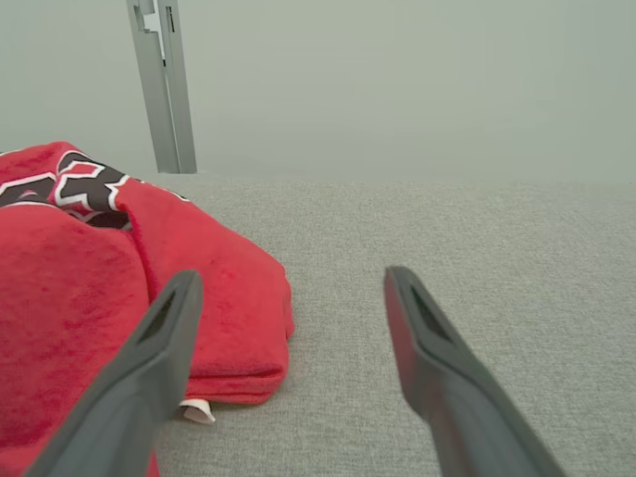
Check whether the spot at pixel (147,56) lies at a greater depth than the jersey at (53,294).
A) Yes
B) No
A) Yes
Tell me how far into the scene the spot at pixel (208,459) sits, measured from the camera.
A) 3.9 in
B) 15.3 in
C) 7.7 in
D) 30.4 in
C) 7.7 in
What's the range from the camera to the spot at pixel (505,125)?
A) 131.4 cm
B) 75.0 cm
B) 75.0 cm
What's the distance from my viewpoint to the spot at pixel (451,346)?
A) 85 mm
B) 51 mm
A) 85 mm
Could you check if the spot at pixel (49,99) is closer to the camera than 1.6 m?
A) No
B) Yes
B) Yes
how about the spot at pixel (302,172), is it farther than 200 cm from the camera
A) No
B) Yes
A) No
